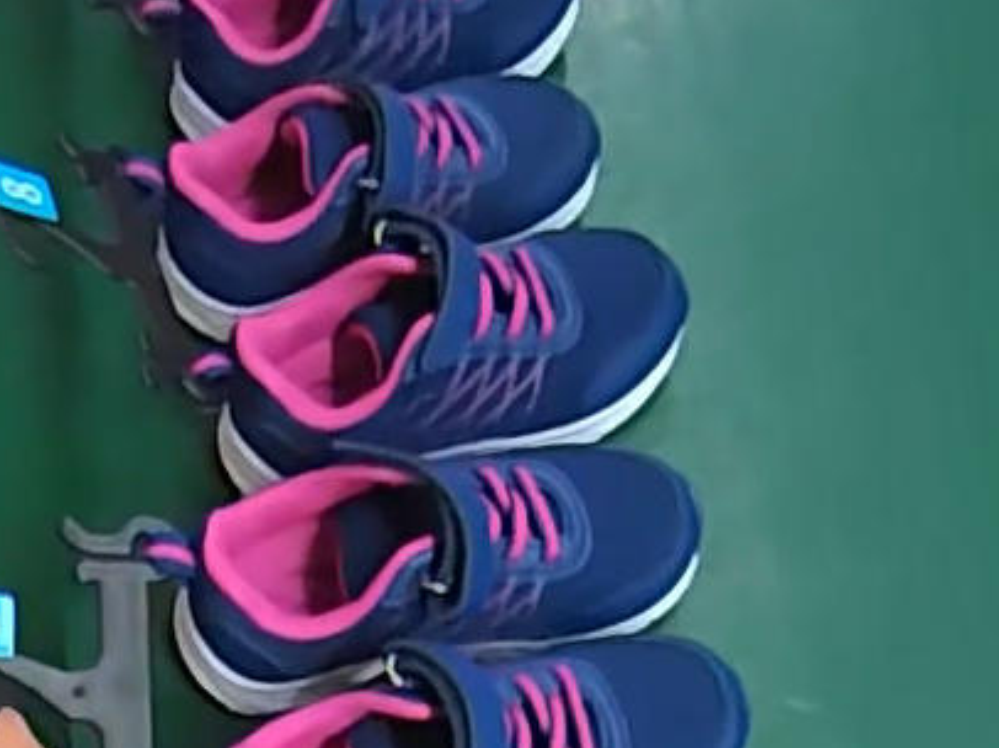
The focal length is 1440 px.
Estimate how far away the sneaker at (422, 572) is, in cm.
45.5
